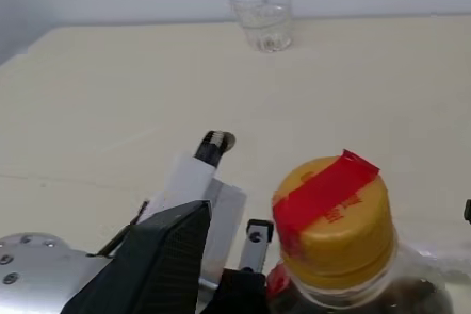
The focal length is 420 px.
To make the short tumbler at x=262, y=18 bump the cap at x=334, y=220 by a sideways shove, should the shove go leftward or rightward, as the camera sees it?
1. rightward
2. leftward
1. rightward
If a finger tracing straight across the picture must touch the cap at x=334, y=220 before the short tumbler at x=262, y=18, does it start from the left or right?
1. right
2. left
1. right
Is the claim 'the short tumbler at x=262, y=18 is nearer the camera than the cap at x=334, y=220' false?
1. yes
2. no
1. yes
